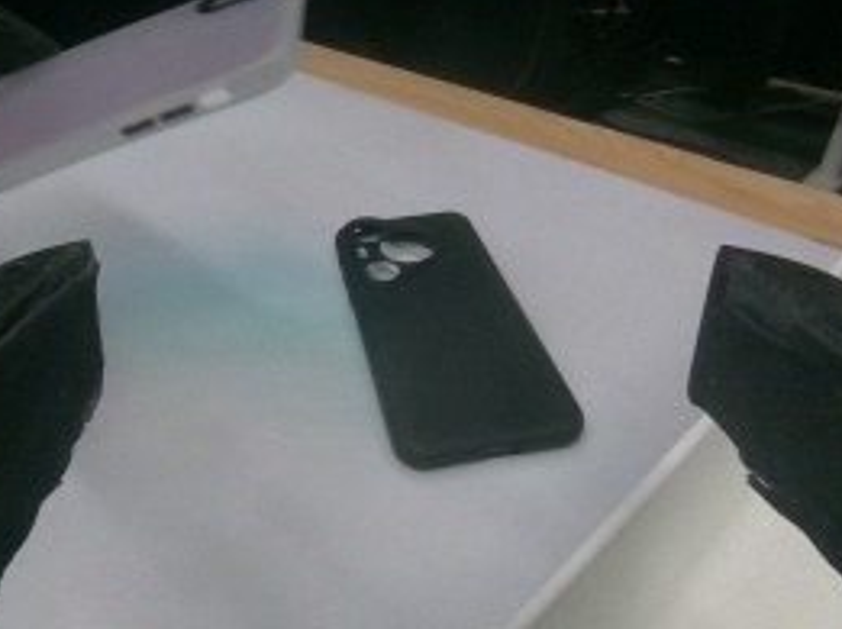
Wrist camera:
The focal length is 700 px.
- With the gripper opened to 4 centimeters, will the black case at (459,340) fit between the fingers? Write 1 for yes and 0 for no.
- 0
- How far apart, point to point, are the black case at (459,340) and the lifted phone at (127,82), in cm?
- 18.1 centimeters
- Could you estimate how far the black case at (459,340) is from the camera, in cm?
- 31.4 centimeters
